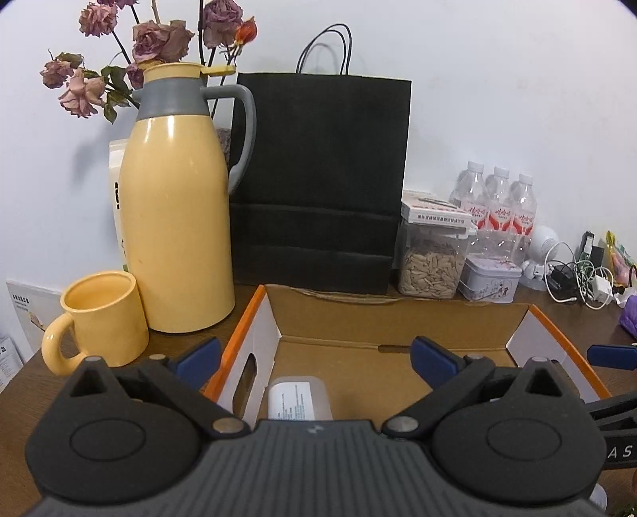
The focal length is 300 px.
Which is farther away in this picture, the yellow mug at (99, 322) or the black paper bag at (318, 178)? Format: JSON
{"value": "black paper bag"}
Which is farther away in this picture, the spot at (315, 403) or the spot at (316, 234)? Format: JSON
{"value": "spot at (316, 234)"}
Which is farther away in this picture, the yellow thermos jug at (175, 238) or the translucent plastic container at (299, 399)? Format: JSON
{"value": "yellow thermos jug"}
